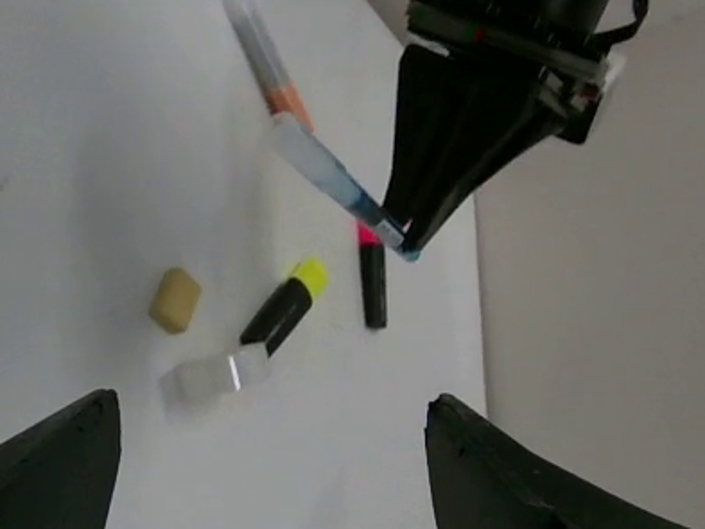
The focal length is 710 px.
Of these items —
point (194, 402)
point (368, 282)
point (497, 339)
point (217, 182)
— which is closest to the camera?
point (194, 402)

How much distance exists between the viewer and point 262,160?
0.518 meters

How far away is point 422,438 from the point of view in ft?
2.130

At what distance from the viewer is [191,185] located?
1.450ft

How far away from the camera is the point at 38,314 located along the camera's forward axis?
323 mm

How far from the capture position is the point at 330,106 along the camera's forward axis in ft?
2.069

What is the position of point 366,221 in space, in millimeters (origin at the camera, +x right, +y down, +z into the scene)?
(5, -16, 264)

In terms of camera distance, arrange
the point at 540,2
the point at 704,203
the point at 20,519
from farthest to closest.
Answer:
the point at 704,203, the point at 540,2, the point at 20,519

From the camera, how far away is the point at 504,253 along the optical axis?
87.6 cm

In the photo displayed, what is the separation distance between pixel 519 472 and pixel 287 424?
0.390 meters

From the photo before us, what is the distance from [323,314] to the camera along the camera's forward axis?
1.793ft

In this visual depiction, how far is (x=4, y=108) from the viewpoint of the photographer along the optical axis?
1.092 feet

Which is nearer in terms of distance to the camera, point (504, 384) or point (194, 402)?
point (194, 402)

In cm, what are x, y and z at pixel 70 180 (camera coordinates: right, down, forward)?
(-14.6, -4.4, 35.8)

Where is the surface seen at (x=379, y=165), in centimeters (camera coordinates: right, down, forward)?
(2.5, -9.4, 69.4)

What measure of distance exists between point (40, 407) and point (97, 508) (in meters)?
0.209

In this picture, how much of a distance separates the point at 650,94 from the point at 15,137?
0.730 m

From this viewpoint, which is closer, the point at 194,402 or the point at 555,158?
the point at 194,402

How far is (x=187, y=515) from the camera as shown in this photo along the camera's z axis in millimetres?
376

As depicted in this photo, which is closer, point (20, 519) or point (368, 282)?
point (20, 519)

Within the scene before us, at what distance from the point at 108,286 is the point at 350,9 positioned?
0.455 meters

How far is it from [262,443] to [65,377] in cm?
15.6

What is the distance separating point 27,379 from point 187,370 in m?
0.095
